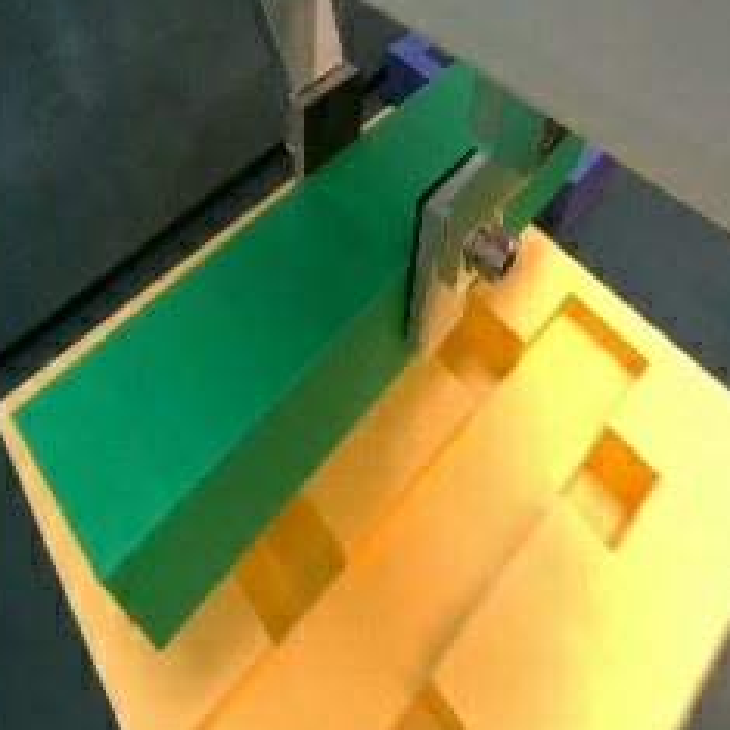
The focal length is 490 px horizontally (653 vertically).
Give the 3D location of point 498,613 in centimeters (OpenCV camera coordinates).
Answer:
(4.4, 6.2, 16.2)

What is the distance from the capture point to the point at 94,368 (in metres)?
0.100

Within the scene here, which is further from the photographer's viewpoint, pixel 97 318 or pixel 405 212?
pixel 97 318

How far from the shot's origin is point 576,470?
198mm

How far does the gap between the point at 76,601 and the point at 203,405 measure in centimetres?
10.5

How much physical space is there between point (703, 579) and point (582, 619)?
0.147ft

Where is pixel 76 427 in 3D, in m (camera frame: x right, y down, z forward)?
(-0.057, 0.009, 0.094)

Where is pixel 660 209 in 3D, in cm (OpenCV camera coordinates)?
(19.4, -7.7, 32.6)

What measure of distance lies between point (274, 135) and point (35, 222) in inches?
6.14

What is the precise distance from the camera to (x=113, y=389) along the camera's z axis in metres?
0.098

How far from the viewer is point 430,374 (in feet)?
0.662

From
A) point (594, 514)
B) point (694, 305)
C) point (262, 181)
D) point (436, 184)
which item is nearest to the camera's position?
point (436, 184)

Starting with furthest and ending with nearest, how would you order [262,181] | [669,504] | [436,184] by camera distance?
[262,181] → [669,504] → [436,184]

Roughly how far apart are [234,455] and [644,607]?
14.5 cm

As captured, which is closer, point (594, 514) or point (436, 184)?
point (436, 184)

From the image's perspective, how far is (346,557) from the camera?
0.564 feet

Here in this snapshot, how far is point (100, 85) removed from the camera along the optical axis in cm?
27.8

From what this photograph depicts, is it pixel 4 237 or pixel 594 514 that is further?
pixel 4 237

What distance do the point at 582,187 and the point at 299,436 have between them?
261 millimetres

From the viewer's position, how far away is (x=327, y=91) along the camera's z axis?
124mm

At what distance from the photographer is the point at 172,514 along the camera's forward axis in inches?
3.49

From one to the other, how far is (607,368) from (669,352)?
0.024 metres

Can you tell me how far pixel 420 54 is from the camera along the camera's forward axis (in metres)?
0.349
